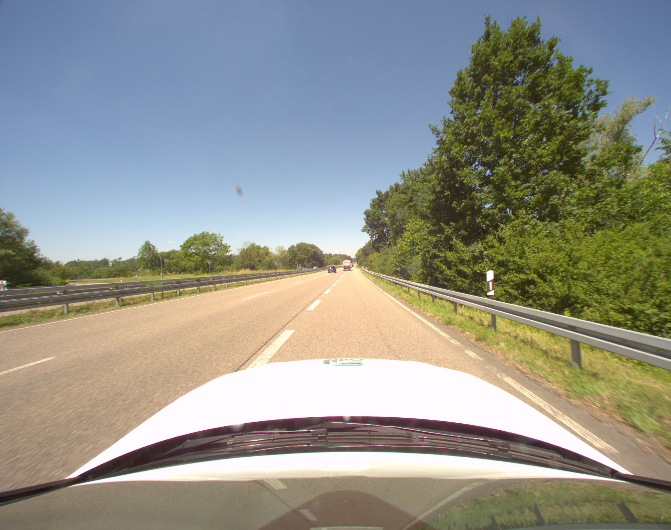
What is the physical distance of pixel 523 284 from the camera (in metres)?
7.57

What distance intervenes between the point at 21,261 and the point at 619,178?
49910mm

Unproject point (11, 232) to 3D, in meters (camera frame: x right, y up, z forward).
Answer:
(-35.08, 3.27, 26.82)

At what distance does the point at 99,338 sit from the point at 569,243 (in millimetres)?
11736

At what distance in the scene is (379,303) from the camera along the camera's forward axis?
34.4 ft

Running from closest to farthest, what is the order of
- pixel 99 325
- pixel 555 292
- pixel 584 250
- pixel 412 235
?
pixel 584 250
pixel 555 292
pixel 99 325
pixel 412 235

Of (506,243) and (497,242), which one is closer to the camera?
(506,243)

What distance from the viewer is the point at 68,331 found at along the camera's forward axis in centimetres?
649

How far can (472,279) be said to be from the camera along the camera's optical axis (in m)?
9.99

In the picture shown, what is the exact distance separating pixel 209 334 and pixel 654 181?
1440cm

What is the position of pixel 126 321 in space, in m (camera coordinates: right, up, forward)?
(-6.61, -1.77, 7.78)

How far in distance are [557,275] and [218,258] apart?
5260 cm

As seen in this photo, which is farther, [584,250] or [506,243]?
[506,243]

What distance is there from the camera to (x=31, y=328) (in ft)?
22.8

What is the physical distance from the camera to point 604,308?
17.3ft

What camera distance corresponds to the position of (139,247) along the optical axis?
6059 cm

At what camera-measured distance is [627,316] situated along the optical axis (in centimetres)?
545

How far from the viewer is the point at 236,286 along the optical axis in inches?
866

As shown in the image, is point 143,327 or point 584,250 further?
point 143,327

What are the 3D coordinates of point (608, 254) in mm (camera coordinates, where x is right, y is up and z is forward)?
(6700, 218, 6263)

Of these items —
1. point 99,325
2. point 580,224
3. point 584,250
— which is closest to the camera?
point 584,250

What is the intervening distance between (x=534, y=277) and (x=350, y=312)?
5.46 m

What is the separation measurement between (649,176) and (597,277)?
6769 millimetres
